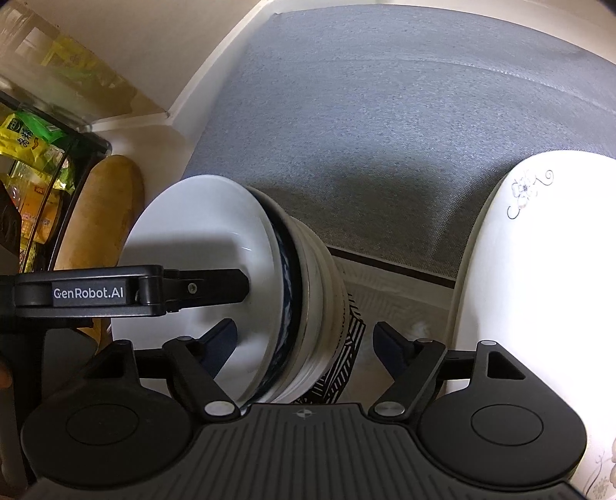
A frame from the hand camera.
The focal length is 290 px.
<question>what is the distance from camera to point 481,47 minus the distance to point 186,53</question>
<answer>Roughly -42 mm.</answer>
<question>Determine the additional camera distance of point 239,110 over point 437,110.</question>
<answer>Roughly 78 mm.</answer>
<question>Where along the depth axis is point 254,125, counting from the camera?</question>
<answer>Roughly 270 mm.</answer>
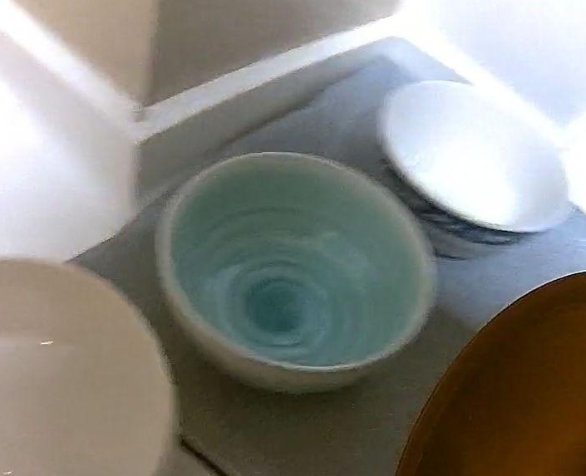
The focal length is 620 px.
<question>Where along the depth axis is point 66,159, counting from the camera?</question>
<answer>Roughly 346 mm.</answer>
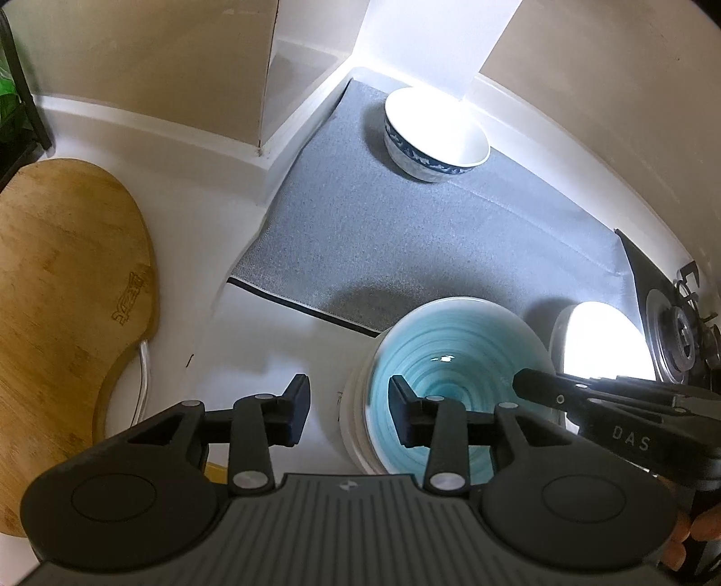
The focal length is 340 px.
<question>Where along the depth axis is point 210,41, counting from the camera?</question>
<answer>Roughly 161 mm.</answer>
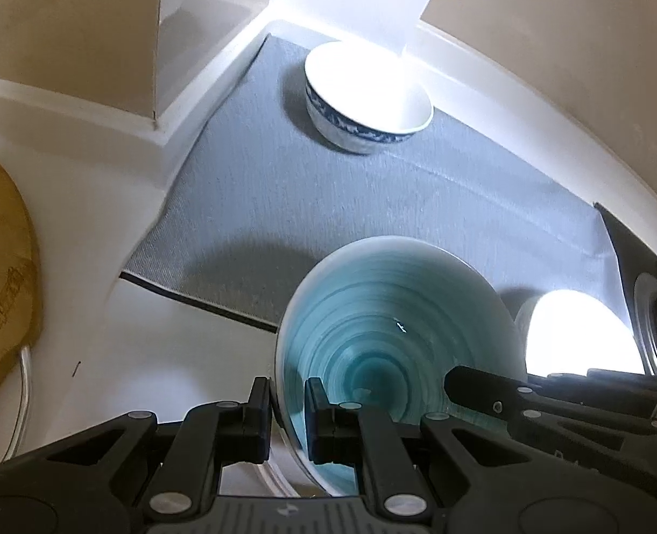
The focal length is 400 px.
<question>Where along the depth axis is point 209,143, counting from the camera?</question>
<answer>Roughly 306 mm.</answer>
